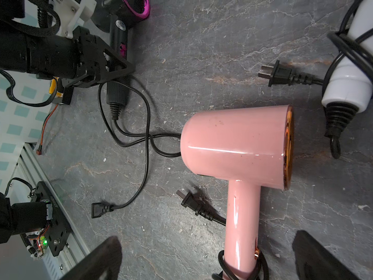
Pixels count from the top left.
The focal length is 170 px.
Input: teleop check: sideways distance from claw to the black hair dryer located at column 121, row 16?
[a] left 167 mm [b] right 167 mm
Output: [a]
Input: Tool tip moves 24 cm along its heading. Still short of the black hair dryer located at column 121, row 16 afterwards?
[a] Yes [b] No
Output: [a]
